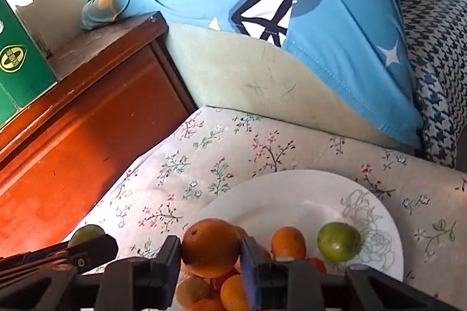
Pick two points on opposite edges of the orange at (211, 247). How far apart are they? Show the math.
Physical size ≈ 2.5 cm
Endpoints: (211, 218), (211, 277)
Size in pixels = 277 - 218 = 59 px
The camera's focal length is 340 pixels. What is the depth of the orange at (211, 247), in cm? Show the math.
Distance from the camera = focal length × physical size / size in pixels = 340 × 2.5 / 59 = 14.4 cm
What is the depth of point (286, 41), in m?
0.29
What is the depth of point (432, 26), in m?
0.35
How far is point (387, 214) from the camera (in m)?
0.23
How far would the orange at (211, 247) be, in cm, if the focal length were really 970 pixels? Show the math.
Distance from the camera = focal length × physical size / size in pixels = 970 × 2.5 / 59 = 41.1 cm
